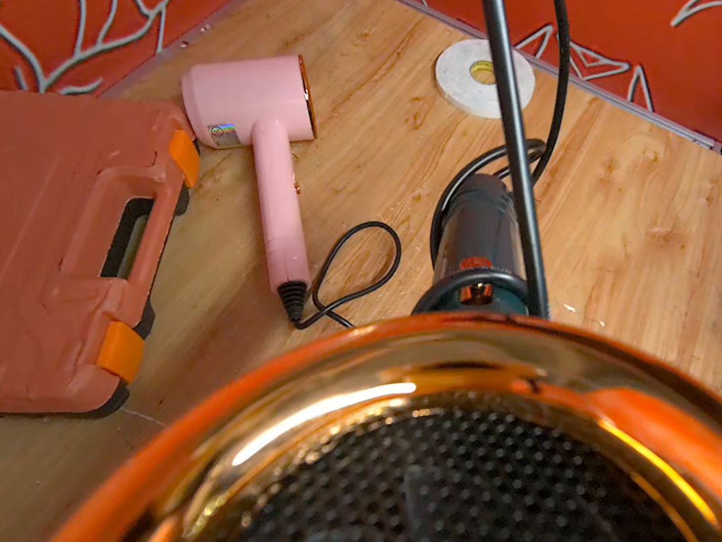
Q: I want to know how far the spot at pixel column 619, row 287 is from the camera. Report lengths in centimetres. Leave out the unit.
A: 42.0
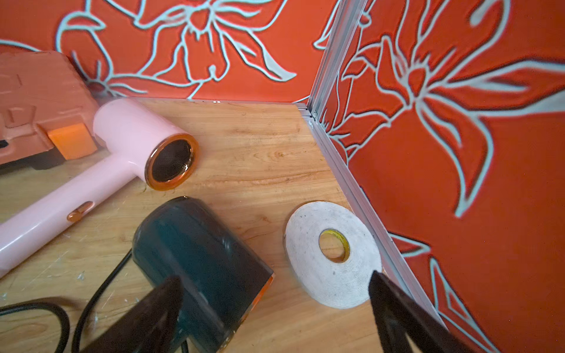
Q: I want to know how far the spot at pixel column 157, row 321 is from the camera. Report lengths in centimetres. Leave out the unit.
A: 7.8
